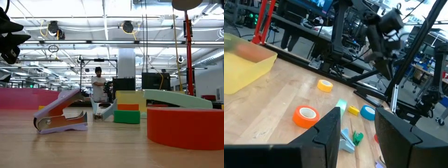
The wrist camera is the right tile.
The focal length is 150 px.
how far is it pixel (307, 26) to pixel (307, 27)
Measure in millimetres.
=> 10 millimetres
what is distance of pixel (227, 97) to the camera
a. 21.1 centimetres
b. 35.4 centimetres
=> b.
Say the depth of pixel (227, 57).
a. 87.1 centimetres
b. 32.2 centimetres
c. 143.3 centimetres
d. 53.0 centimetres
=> d.
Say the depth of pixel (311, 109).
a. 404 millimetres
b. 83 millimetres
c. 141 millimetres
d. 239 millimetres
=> a.
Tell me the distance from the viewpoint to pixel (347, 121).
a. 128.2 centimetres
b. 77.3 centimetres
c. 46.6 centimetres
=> c.
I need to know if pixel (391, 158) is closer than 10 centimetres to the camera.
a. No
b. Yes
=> b.
